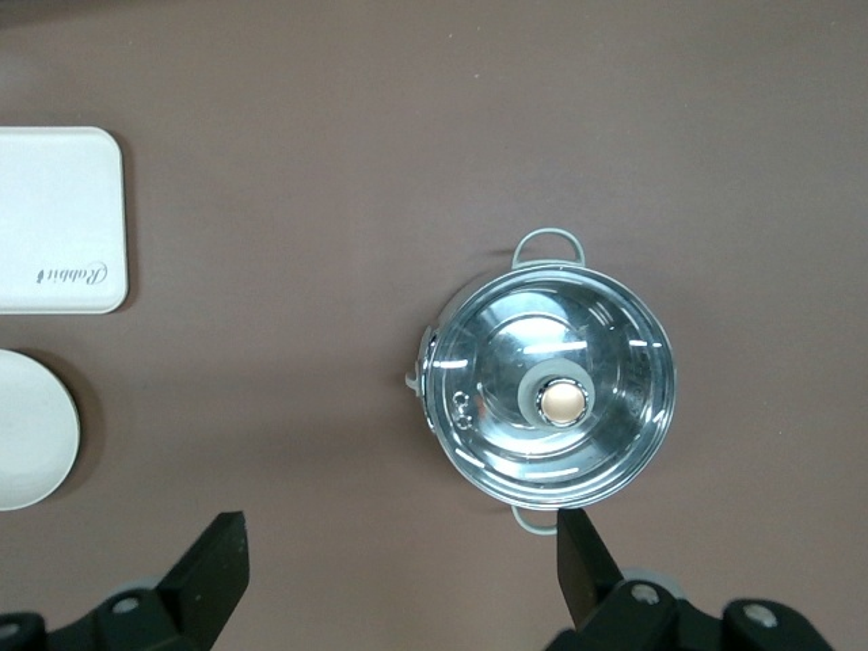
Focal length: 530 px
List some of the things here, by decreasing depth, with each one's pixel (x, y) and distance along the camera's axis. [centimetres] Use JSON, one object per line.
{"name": "white round plate", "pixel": [40, 425], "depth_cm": 64.4}
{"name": "pot with glass lid", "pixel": [547, 384], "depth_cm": 46.8}

